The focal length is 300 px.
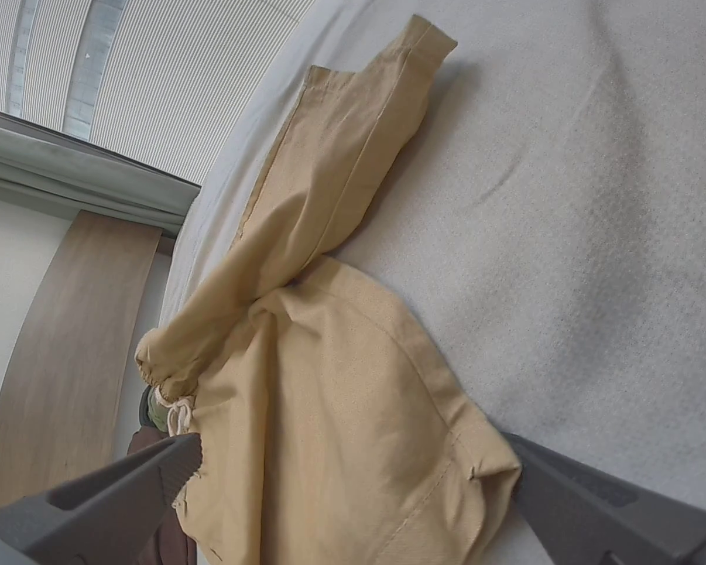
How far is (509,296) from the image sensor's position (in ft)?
0.300

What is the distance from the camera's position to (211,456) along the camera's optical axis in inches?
10.49

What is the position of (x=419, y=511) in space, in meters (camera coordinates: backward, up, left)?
(-0.084, -0.074, -0.022)

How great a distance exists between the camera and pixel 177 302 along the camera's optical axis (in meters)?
0.699

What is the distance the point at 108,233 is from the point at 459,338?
4.744ft

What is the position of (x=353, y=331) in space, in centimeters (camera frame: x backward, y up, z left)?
(-13.5, -2.2, 0.0)

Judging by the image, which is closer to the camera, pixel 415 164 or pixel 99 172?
pixel 415 164

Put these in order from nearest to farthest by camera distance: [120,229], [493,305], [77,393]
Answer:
[493,305], [77,393], [120,229]

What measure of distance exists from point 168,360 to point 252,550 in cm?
20.1

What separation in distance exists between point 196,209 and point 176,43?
60.2 cm

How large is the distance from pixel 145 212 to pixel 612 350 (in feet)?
4.718

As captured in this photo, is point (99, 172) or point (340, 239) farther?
point (99, 172)

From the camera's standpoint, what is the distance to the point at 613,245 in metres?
0.069

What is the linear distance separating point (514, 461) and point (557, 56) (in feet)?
0.470

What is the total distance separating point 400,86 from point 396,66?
0.039ft

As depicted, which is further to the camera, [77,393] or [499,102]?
[77,393]

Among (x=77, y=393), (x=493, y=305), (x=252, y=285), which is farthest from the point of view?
(x=77, y=393)

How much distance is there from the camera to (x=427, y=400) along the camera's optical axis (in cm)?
10.0

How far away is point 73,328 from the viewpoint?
2.574 ft

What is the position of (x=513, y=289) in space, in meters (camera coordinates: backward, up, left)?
(-0.091, -0.002, -0.051)

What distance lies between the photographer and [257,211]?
0.336 meters

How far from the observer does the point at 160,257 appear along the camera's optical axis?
1.214 metres

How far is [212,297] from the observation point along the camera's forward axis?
0.199 m
